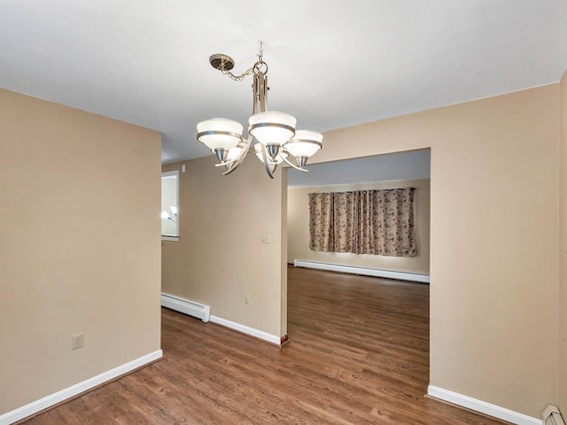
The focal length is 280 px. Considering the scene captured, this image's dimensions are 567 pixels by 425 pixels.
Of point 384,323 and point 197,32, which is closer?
point 197,32

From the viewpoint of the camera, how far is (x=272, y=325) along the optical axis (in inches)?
123

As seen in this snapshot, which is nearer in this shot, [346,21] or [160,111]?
[346,21]

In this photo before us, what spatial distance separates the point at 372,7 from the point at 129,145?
2374 millimetres

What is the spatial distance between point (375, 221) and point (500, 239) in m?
4.80

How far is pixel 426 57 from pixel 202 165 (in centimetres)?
305

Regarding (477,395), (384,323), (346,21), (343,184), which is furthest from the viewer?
(343,184)

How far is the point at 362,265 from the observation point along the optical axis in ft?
22.6

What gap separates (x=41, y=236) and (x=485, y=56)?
3145mm

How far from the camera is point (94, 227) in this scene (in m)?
2.41

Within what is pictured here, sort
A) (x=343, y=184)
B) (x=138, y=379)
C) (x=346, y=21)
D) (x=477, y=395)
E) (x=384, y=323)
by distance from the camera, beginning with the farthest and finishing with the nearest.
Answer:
(x=343, y=184)
(x=384, y=323)
(x=138, y=379)
(x=477, y=395)
(x=346, y=21)

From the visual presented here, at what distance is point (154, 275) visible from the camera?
2.85 meters

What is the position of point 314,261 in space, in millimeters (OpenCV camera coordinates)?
(893, 1381, 7771)

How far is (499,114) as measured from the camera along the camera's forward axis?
73.4 inches

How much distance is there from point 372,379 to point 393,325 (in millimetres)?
1363

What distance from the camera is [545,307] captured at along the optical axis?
1729 mm

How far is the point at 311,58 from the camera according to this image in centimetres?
150

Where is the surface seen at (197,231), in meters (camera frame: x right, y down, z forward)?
(-1.19, 0.26, 3.93)

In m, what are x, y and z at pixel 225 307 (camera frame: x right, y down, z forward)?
(-0.74, 1.22, 3.60)

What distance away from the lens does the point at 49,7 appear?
118 cm

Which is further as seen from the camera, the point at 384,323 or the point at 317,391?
the point at 384,323

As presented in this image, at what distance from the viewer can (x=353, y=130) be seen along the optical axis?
2563 millimetres

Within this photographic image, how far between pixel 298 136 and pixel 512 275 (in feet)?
5.77
